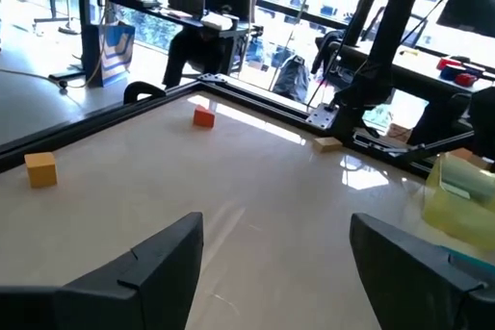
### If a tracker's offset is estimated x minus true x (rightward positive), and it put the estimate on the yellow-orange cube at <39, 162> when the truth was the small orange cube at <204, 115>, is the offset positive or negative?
Negative

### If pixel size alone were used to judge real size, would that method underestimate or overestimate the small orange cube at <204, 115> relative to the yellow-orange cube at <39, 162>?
Underestimate

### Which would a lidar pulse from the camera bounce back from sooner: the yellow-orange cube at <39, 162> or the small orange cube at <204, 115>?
The yellow-orange cube

